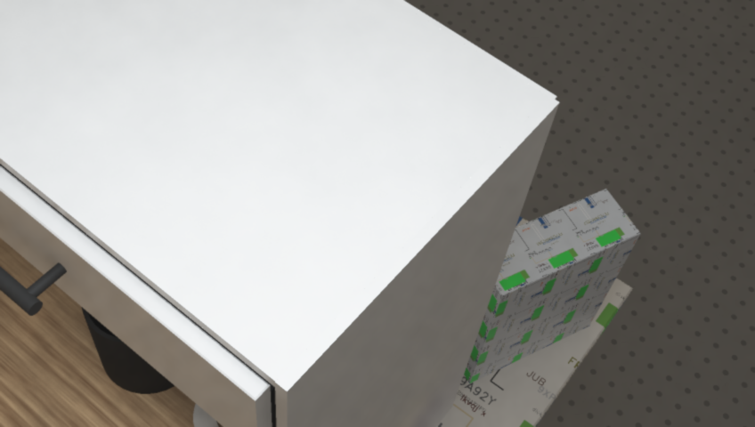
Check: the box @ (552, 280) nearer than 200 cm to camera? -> Yep.
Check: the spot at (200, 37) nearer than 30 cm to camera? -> Nope.
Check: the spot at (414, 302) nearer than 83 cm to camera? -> Yep.
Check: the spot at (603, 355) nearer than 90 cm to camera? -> Nope.
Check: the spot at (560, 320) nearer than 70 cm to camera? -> Nope.
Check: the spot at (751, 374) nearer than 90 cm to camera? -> Nope.
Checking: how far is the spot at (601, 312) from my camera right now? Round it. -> About 117 cm.
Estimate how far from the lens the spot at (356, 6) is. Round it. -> About 69 cm.
